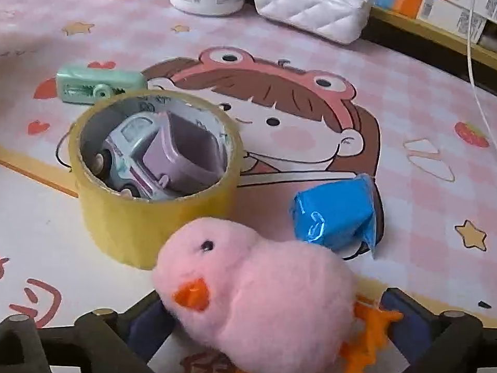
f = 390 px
Query: If I crop a thin strip at a time from the right side, which of the pink plush chick or the tape roll stays in the picture longer? Answer in JSON.
Result: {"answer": "the tape roll"}
Query: If fog creeps into the image from the bottom edge, which of the tape roll or the pink plush chick is swallowed first? Answer in JSON.
Result: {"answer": "the pink plush chick"}
Query: To get rid of the tape roll with a single half-width crop, which side should I cut away, right or left? Answer in JSON.
Result: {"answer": "left"}
Query: Which of the tape roll or the pink plush chick has the larger y coordinate if y increases downward in the image? Answer in JSON.
Result: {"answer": "the pink plush chick"}
